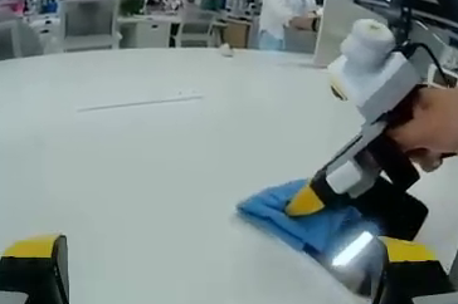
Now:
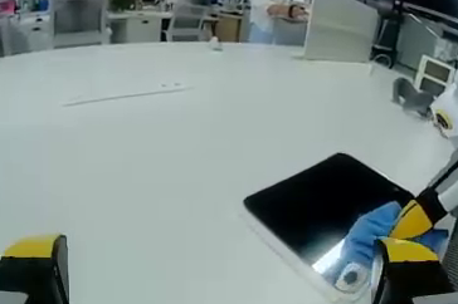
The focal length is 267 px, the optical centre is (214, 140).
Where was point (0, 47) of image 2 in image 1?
[10, 48]
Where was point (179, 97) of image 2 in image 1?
[190, 103]
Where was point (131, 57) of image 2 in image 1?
[142, 62]
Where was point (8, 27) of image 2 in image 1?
[17, 28]
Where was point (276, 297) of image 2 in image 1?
[285, 298]
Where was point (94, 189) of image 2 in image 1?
[109, 191]
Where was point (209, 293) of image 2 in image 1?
[222, 293]
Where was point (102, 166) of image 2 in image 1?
[116, 169]
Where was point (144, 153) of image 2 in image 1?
[157, 158]
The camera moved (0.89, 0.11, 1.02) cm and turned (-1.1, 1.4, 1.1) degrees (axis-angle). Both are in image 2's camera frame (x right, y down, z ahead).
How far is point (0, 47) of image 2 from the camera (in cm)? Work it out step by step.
Same point in image 1: (10, 48)
Lens distortion: too large to triangulate
Depth ~ 77.5 cm
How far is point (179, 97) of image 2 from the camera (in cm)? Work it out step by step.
Same point in image 1: (190, 103)
Lens distortion: small
With the camera's turn undone = (190, 103) rotated by (1.1, -1.4, -1.1) degrees = (183, 98)
Parallax in x = 183 - 179 = 4 px, too small to triangulate
Depth ~ 62.8 cm
